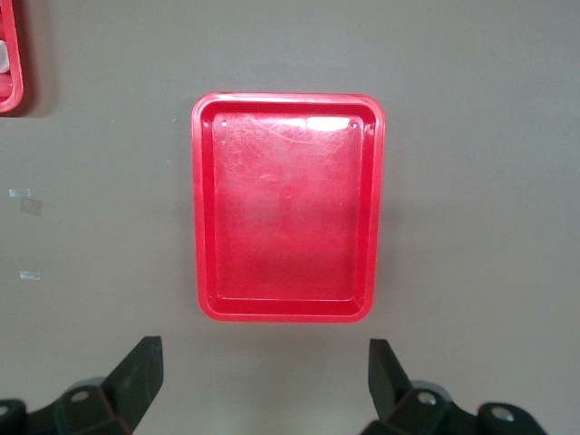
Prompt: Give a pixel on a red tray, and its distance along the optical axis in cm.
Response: [288, 207], 53 cm

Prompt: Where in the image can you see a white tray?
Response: I can't find the white tray in this picture.

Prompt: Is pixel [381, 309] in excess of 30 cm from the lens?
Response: Yes.

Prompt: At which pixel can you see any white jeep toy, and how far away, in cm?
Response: No white jeep toy in view, so I can't say.

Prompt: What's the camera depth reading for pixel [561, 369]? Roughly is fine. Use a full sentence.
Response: The range from the camera to pixel [561, 369] is 58 cm.

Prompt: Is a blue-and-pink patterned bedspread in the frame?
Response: No.

